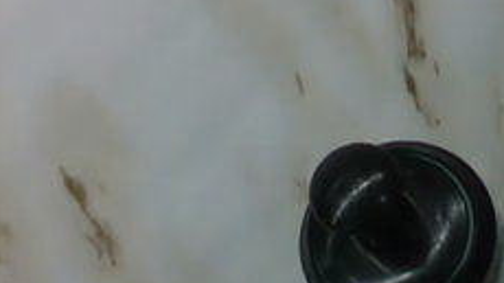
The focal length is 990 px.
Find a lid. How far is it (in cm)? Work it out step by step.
Position in the image: (397, 238)
Endpoints: (301, 239), (496, 239)
Apparent size = 496 - 301 = 195 px
Actual size ≈ 6.1 cm
Distance from the camera = focal length * actual size / apparent size = 990 * 6.1 / 195 = 31.0 cm
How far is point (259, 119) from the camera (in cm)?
40.9
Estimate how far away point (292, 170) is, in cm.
41.2
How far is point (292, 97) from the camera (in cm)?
41.0
